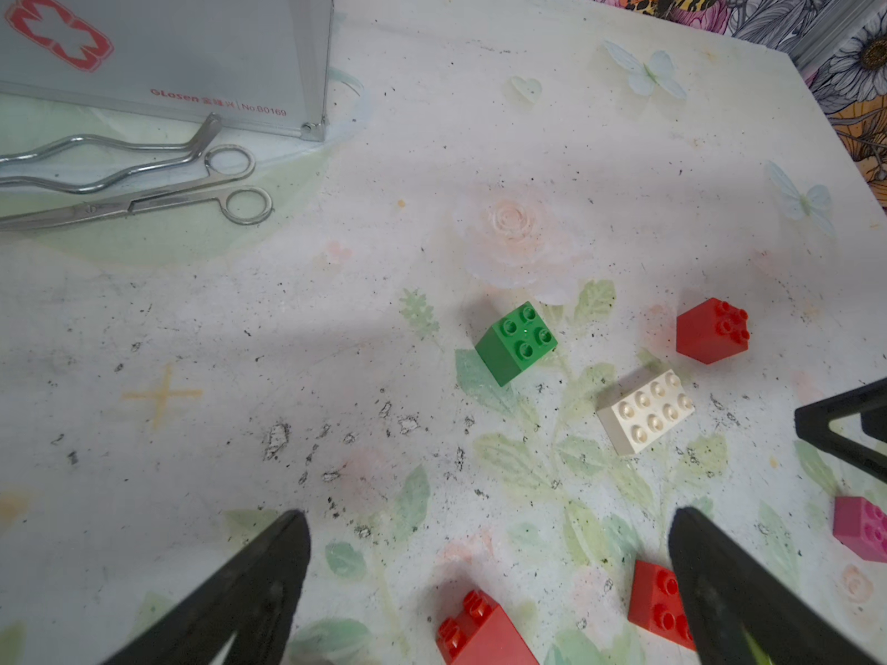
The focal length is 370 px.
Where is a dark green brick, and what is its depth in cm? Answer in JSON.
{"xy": [519, 340], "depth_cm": 22.3}
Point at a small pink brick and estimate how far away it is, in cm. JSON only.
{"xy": [866, 530], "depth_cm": 27.5}
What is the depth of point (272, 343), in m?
0.217
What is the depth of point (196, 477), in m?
0.184
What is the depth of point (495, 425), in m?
0.239
